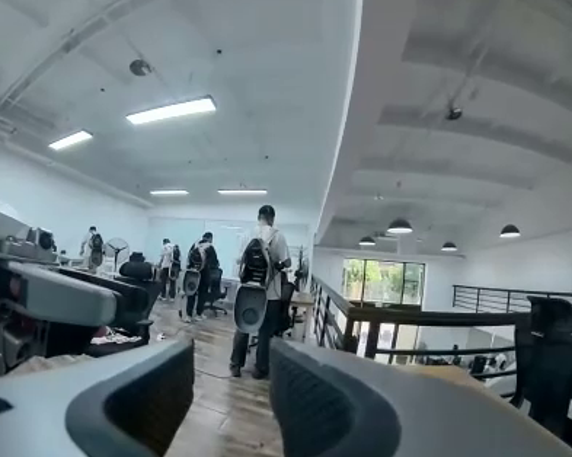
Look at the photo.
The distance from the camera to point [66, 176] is 12 ft.
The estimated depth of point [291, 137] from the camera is 14 ft.
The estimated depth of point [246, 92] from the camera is 10 ft.
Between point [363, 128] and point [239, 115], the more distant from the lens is point [239, 115].
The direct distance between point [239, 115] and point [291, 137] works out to 4 ft.
